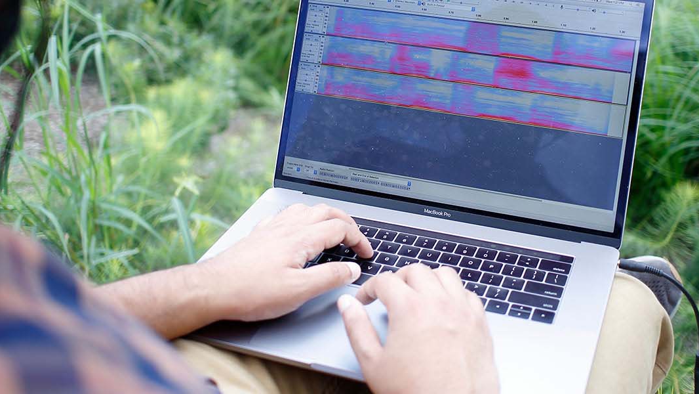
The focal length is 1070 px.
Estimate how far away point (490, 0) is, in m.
1.15
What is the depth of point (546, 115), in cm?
113.0
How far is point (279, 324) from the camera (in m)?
1.00
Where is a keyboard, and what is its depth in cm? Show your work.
Pixel: (472, 262)
Opposite edges: (324, 251), (564, 286)
Apparent size = sqrt((564 - 324)^2 + (286 - 251)^2) = 243 px
Actual size ≈ 25.0 cm
Depth = focal length * actual size / apparent size = 1070 * 25.0 / 243 = 110.1 cm
